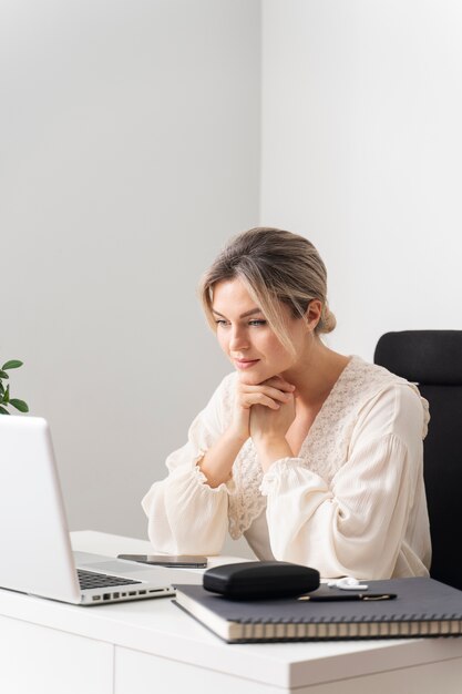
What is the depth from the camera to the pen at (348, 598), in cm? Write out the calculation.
Opposite edges: (299, 598), (396, 596)
Real size across the view: about 12.3 cm
Size in pixels = sqrt((396 - 299)^2 + (598 - 596)^2) = 97 px
Focal length: about 1520 px
Depth = focal length * real size / size in pixels = 1520 * 12.3 / 97 = 192.7 cm
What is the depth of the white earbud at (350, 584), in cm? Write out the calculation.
Opposite edges: (327, 582), (367, 585)
Real size across the view: about 5.4 cm
Size in pixels = sqrt((367 - 327)^2 + (585 - 582)^2) = 40 px
Depth = focal length * real size / size in pixels = 1520 * 5.4 / 40 = 205.2 cm
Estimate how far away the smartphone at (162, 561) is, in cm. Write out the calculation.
Opposite edges: (117, 558), (207, 561)
Real size across the view: about 14.8 cm
Size in pixels = sqrt((207 - 117)^2 + (561 - 558)^2) = 90 px
Depth = focal length * real size / size in pixels = 1520 * 14.8 / 90 = 250.0 cm
